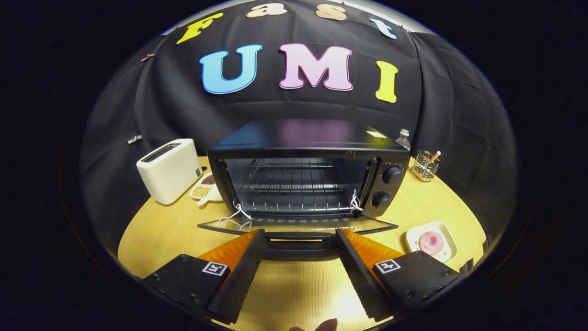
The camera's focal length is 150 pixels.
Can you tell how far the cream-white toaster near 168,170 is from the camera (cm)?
around 30.7 cm
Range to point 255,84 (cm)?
around 55.3 cm
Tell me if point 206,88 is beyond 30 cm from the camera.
yes
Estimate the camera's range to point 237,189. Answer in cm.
around 27.8 cm
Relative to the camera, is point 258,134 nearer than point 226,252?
no
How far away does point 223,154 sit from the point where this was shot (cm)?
around 20.2 cm
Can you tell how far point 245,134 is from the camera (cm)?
around 26.2 cm
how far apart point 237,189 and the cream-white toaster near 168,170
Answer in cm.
around 25.0 cm
